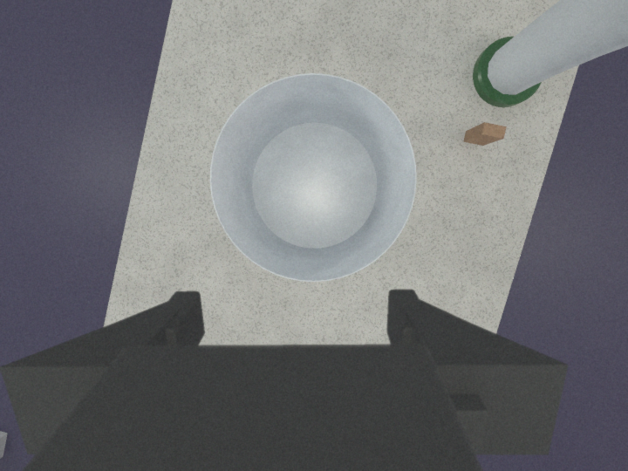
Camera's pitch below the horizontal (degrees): 85
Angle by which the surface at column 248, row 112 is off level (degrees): 85
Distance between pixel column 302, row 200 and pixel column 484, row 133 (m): 0.254
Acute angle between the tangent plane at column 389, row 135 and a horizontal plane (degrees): 85
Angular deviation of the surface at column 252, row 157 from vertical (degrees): 5
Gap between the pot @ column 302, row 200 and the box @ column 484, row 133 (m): 0.126
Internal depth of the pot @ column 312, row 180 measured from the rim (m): 0.159
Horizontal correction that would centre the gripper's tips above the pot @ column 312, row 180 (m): 0.060
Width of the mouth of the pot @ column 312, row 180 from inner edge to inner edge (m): 0.207
